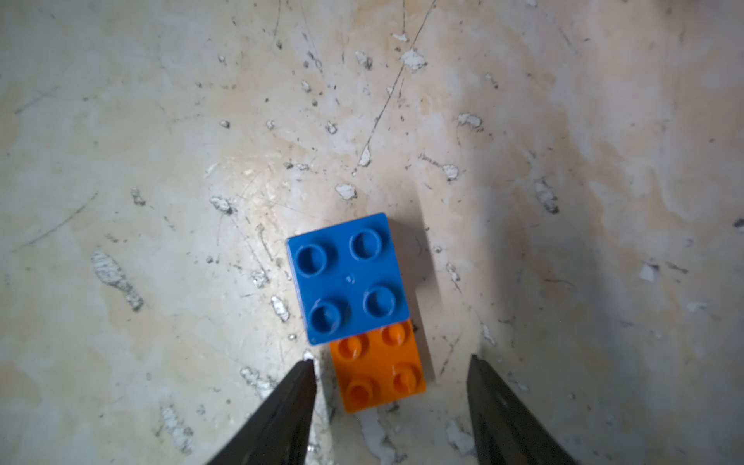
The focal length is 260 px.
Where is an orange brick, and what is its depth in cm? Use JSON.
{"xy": [380, 370], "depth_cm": 9.3}
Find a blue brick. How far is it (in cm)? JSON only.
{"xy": [348, 277], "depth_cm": 8.6}
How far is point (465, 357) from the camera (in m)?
0.11
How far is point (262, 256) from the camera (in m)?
0.11
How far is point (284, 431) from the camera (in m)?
0.07
